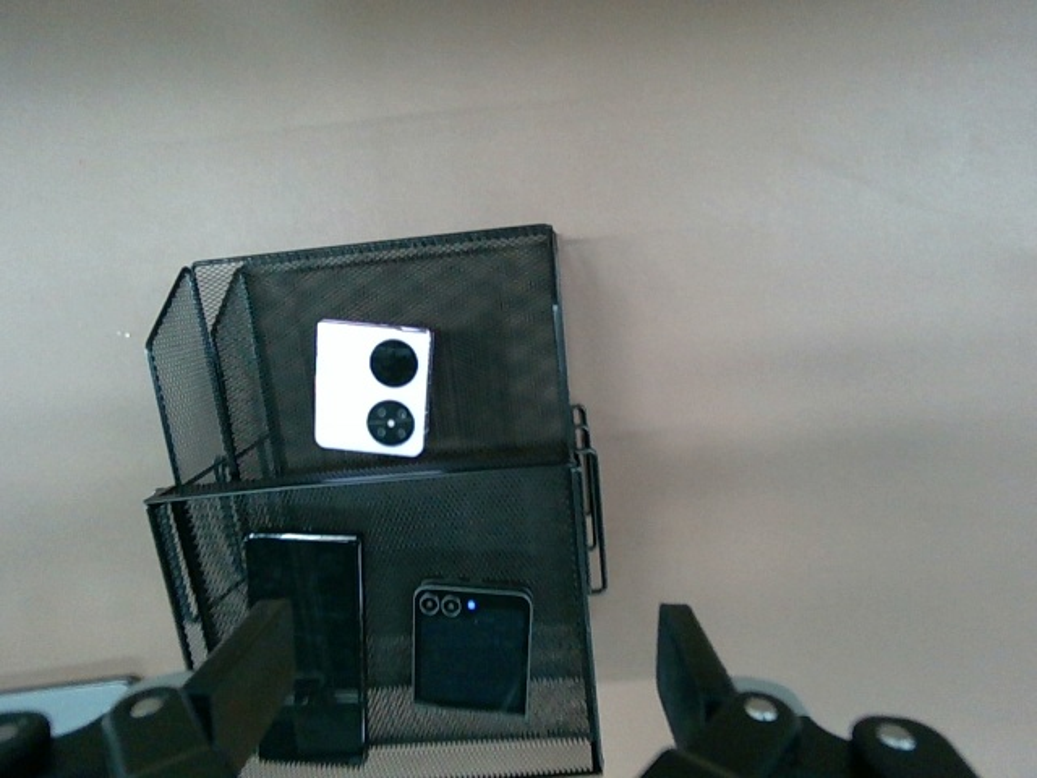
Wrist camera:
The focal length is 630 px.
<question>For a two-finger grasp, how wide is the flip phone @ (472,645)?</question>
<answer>7 centimetres.</answer>
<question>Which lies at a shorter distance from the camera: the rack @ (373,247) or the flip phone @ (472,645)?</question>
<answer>The flip phone.</answer>
